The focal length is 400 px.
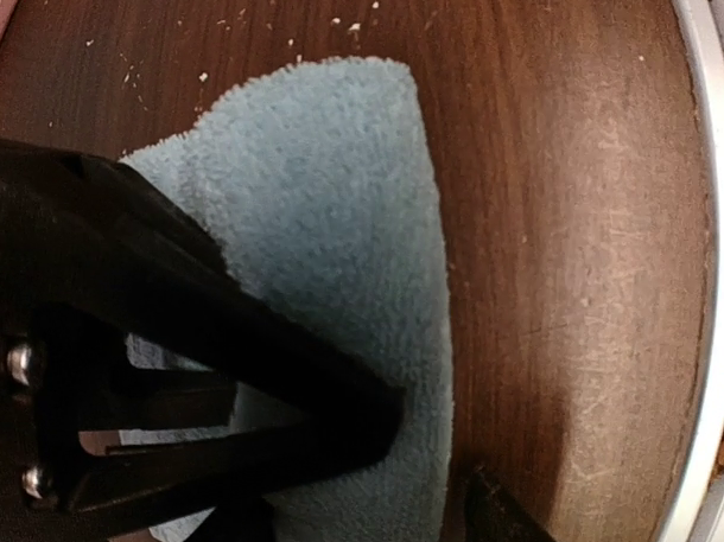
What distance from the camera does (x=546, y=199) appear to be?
9.1 centimetres

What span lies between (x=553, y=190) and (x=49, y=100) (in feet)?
0.820

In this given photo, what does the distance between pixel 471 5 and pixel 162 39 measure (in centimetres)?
12.2

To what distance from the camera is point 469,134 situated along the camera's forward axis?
3.80 inches

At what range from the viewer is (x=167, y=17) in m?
0.132

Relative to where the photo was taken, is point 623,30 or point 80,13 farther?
point 80,13

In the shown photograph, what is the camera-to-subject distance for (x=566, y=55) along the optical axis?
0.283 ft

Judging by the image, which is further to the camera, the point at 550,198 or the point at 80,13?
the point at 80,13

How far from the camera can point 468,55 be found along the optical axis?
0.095 metres

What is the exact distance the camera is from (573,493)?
0.088 meters

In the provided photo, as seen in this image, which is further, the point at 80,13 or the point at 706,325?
the point at 80,13

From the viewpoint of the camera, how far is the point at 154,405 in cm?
8.4

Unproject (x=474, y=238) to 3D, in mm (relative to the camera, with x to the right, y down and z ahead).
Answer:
(28, -8, 97)

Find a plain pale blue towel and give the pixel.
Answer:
(332, 223)

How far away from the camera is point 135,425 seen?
0.084m

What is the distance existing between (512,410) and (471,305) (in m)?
0.030

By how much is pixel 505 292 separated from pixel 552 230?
0.064 ft

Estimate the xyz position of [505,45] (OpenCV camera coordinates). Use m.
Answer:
(0.038, -0.061, 0.092)
